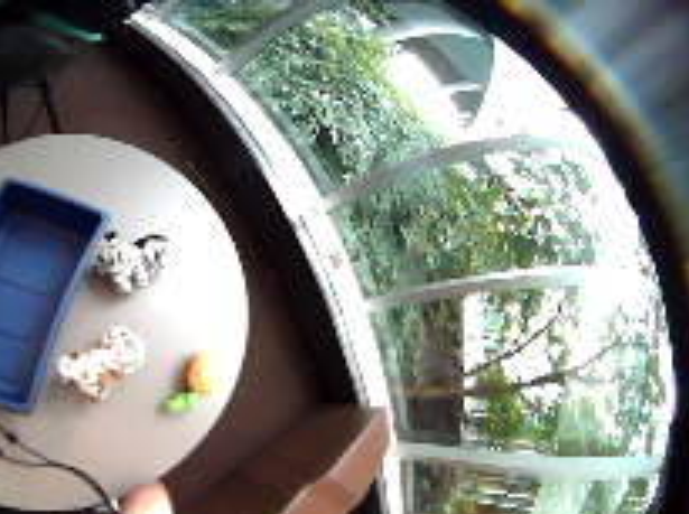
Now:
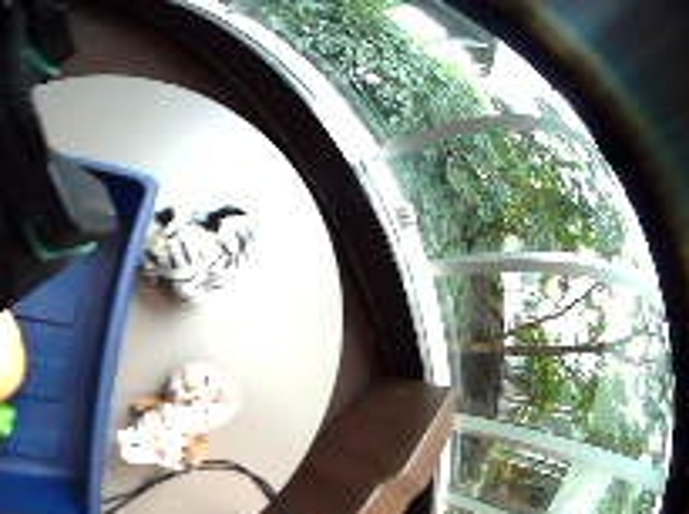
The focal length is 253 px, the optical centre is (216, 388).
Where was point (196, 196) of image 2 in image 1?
[134, 226]
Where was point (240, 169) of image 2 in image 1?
[167, 211]
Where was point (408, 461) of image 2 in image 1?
[337, 464]
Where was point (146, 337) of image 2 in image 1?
[91, 313]
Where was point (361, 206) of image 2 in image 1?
[297, 256]
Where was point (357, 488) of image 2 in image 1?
[280, 488]
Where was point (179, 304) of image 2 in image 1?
[116, 293]
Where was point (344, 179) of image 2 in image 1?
[284, 233]
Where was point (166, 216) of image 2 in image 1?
[111, 235]
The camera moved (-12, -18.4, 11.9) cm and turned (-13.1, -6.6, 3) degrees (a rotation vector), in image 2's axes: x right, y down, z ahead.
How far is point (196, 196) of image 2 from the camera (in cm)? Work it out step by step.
Same point in image 1: (134, 226)
Lens distortion: too large to triangulate
Estimated depth ≈ 32.4 cm
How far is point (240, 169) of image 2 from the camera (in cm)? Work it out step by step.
Same point in image 1: (167, 211)
Lens distortion: too large to triangulate
Estimated depth ≈ 34.3 cm
